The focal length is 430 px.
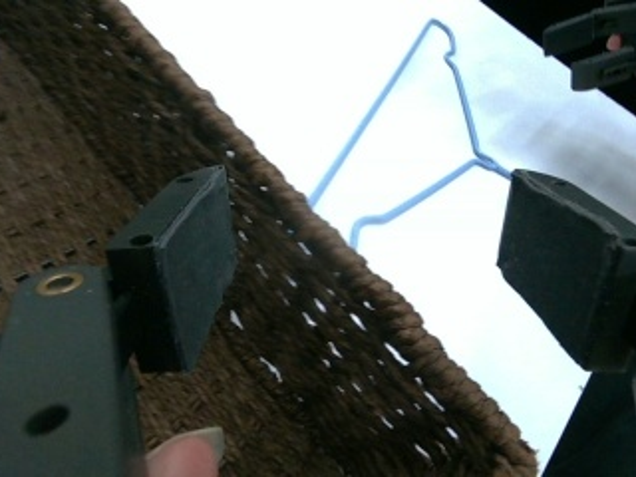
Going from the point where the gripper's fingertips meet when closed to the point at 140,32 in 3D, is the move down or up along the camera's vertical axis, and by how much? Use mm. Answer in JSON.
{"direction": "up", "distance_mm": 70}

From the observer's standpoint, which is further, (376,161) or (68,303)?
(376,161)

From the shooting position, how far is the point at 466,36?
19.70 inches

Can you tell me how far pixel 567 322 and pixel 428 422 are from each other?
59mm

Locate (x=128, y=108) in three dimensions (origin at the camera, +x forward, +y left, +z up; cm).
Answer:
(19.5, 8.4, 5.8)

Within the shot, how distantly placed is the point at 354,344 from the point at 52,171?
20.6cm

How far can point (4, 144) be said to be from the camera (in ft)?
0.822

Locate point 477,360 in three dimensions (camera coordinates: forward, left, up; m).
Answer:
(0.260, -0.099, -0.075)

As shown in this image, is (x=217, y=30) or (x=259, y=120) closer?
(x=259, y=120)

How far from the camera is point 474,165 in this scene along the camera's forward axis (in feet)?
1.202

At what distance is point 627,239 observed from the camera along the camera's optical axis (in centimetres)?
7.3

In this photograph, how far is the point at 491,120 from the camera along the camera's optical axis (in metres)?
0.414

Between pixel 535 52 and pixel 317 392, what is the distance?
542 millimetres

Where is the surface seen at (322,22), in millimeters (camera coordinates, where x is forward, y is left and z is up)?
(424, -6, 212)

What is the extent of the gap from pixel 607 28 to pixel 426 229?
0.785ft

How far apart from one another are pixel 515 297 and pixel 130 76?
26.8cm

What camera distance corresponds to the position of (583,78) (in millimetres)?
309

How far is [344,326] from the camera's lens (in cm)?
14.1

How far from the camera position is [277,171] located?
13.8 cm

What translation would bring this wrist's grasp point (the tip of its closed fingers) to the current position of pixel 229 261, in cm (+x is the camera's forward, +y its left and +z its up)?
(0.1, 3.3, -1.0)

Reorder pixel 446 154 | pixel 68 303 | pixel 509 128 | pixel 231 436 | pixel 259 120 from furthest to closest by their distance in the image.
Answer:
pixel 509 128, pixel 446 154, pixel 259 120, pixel 231 436, pixel 68 303

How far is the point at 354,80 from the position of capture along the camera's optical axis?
38.5 cm

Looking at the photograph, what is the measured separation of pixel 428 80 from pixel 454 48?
0.286 feet

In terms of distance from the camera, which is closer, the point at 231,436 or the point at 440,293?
the point at 231,436

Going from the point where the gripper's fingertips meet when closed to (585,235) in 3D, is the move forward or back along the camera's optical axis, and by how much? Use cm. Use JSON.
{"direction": "back", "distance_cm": 2.7}

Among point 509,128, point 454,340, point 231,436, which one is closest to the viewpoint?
point 231,436

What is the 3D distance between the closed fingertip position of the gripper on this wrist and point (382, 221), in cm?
19.7
